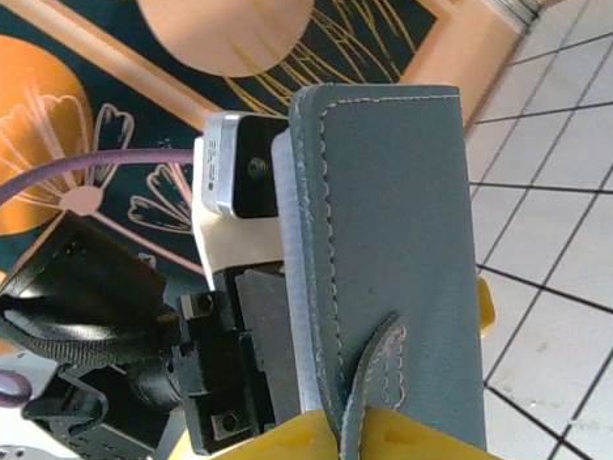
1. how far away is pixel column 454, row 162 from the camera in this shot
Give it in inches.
Pixel column 454, row 162 sits about 4.6 inches away.
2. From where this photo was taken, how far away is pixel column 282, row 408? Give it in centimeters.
It's roughly 17.8 centimeters from the lens.
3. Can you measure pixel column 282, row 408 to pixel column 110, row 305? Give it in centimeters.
I'd say 9.6 centimeters.
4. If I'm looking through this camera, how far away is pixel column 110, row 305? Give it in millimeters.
Its depth is about 228 millimeters.
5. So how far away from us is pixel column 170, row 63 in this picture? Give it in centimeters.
Roughly 73.4 centimeters from the viewpoint.
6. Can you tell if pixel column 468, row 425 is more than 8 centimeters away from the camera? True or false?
true
